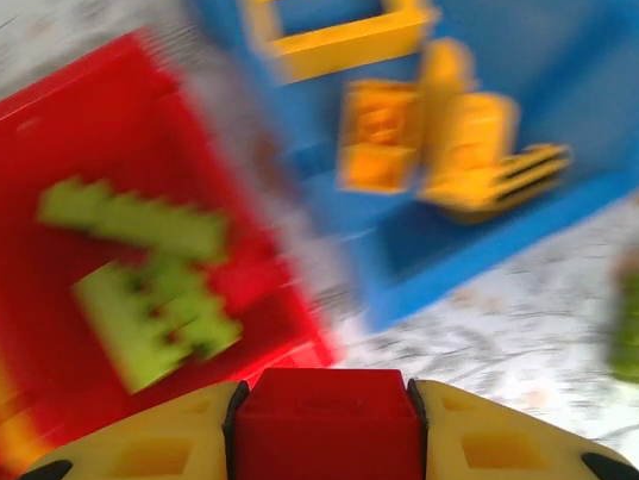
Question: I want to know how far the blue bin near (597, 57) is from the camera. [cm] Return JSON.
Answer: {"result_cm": 20.0}

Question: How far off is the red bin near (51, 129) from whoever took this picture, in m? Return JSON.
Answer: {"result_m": 0.221}

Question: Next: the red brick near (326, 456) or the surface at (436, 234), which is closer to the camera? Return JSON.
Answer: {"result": "red brick near (326, 456)"}

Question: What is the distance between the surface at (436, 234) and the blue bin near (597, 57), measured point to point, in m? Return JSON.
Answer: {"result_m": 0.116}

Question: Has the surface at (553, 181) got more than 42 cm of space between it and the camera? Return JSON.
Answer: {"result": false}

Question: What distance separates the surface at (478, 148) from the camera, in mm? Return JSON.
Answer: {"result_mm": 212}

